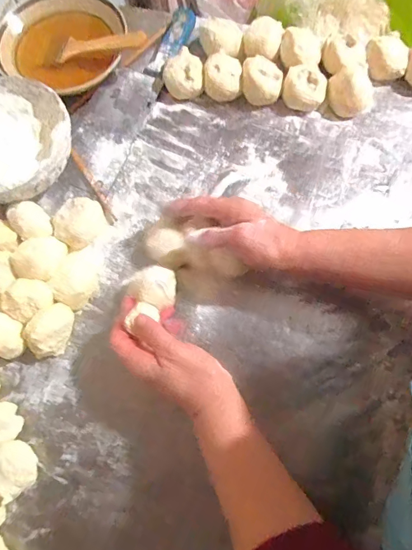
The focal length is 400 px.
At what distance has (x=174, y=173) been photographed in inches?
19.35

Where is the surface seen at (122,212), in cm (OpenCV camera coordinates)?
(-10.0, -7.5, 47.7)

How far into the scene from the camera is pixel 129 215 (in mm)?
478

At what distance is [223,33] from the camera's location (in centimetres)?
51.0

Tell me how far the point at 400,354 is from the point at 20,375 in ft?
1.34

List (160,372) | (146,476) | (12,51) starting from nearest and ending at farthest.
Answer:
(160,372) → (146,476) → (12,51)

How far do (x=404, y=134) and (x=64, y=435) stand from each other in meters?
0.53

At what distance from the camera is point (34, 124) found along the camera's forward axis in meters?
0.47

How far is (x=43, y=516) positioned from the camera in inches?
15.72

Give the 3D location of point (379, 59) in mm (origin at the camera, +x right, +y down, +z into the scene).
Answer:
(217, -269, 495)

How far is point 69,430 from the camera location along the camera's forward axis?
0.42 m

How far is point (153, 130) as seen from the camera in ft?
1.66

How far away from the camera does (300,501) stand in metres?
0.31

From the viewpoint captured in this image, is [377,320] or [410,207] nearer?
[377,320]

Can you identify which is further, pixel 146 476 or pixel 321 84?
pixel 321 84

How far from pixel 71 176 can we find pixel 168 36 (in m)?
0.23

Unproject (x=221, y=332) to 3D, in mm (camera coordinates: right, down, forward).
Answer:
(17, 63, 440)

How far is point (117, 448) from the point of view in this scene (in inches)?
16.37

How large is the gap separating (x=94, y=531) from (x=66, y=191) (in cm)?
37.3

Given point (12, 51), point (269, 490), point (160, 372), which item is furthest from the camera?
point (12, 51)

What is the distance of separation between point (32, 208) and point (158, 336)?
22.5cm

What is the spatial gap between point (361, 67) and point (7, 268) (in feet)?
1.57

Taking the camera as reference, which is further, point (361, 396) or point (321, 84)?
point (321, 84)
